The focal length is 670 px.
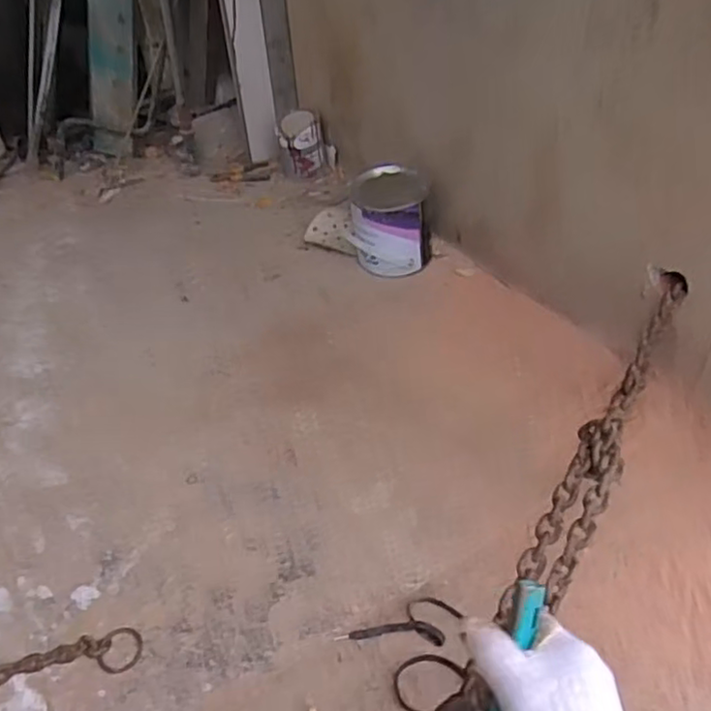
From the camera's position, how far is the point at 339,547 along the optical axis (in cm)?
86.5

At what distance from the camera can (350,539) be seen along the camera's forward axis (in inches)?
34.39

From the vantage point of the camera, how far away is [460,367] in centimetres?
109.3

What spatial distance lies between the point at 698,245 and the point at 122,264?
104.2 centimetres

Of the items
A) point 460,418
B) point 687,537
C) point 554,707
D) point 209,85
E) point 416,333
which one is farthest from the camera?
point 209,85

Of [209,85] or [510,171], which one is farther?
[209,85]

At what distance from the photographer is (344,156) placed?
5.060 feet

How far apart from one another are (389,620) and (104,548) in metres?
0.383

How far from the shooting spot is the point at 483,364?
1093 mm

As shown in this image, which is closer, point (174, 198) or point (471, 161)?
point (471, 161)

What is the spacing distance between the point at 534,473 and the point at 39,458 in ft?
2.383

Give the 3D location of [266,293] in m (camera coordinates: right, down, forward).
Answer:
(-0.166, -0.115, 1.251)

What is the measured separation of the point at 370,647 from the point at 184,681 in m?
0.213

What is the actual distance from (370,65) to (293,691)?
3.602 ft

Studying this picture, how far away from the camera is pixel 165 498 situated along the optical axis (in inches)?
36.52

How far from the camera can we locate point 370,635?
0.791 meters

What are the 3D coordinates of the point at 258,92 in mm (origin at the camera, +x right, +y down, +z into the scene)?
(-225, -608, 1547)

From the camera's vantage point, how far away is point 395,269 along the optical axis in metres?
1.277

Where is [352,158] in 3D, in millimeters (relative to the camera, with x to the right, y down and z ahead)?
(-8, -448, 1520)

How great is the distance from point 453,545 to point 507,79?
27.20 inches

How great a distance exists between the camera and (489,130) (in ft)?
3.572

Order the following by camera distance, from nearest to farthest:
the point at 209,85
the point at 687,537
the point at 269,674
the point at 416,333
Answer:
the point at 269,674
the point at 687,537
the point at 416,333
the point at 209,85
